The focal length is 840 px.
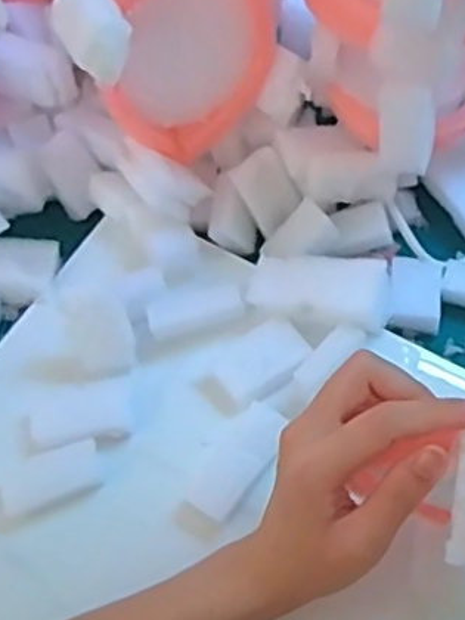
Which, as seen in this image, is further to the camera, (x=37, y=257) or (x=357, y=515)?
(x=37, y=257)

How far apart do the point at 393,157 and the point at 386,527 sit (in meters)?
0.222

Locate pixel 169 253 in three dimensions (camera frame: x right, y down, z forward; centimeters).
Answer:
(-3.3, -2.9, 47.4)

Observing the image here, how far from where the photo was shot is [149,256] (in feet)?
1.553

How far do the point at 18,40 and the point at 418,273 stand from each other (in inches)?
10.14

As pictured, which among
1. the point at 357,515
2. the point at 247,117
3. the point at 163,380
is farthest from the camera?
the point at 247,117

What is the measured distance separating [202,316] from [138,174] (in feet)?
0.288

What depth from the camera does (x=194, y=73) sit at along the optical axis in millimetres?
474

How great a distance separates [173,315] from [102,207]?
3.56 inches

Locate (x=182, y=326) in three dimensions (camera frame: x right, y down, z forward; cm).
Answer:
(-2.6, 1.0, 45.8)

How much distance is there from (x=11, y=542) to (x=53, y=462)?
43mm

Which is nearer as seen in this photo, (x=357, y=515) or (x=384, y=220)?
(x=357, y=515)

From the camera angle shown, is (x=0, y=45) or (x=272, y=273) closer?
(x=272, y=273)

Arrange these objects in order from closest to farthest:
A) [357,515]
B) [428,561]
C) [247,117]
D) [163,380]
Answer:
[357,515] < [428,561] < [163,380] < [247,117]

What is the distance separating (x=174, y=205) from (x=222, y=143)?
5.7cm

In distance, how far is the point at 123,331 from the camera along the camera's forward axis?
459 millimetres

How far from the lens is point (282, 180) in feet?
1.603

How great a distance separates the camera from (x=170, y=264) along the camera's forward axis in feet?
1.549

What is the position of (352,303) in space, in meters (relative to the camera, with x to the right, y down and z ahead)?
(0.062, -0.003, 0.436)

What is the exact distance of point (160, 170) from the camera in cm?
48.2

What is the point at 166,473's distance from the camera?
16.81 inches

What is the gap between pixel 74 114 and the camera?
522 millimetres

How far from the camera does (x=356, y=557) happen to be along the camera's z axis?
0.315 meters
